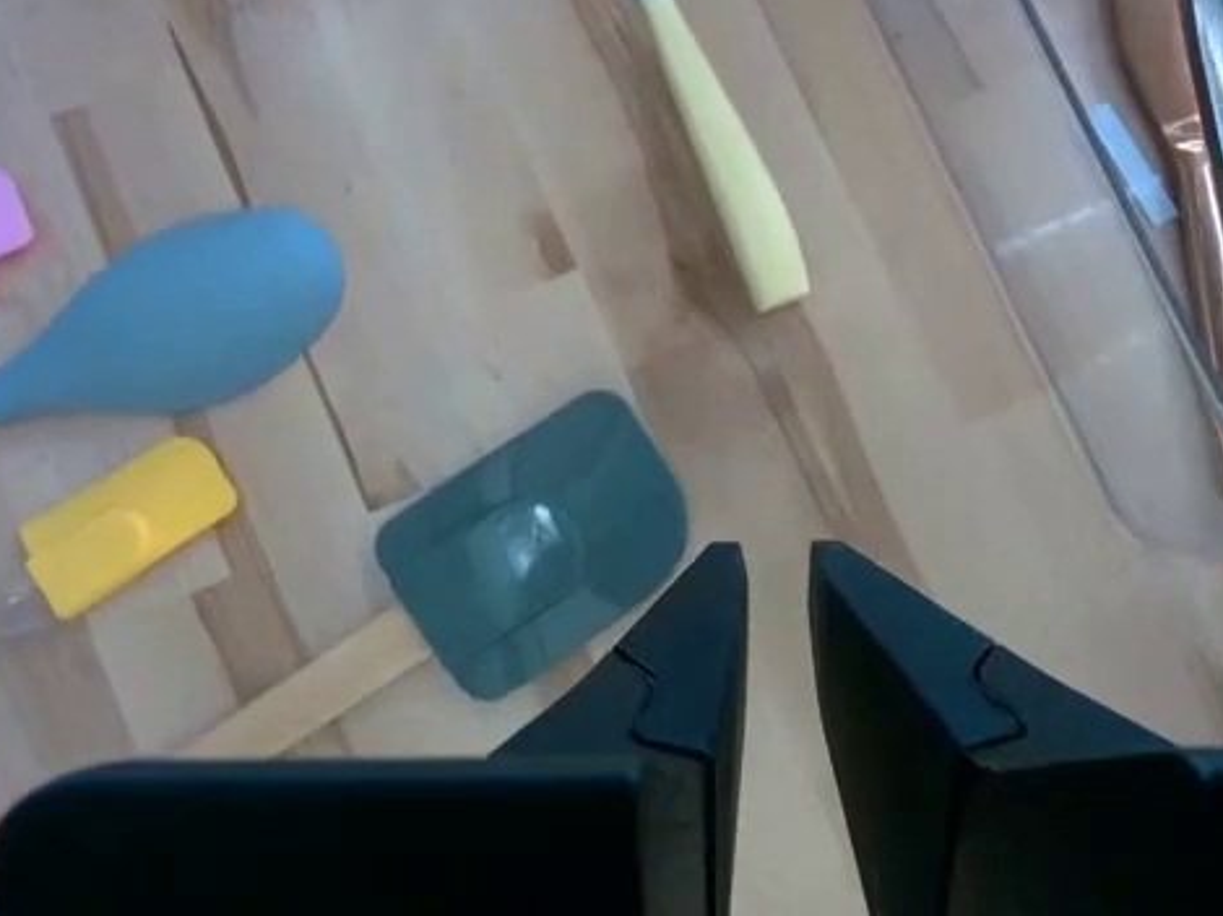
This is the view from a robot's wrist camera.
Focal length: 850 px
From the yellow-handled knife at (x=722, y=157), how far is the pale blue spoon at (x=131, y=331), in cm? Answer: 18.4 cm
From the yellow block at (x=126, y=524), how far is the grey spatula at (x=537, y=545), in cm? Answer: 12.0 cm
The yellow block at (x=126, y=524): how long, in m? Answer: 0.060 m
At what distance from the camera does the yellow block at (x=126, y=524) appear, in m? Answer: 0.243 m
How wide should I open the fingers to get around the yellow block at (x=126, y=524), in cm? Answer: 3.1 cm
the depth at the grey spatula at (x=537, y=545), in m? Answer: 0.245 m
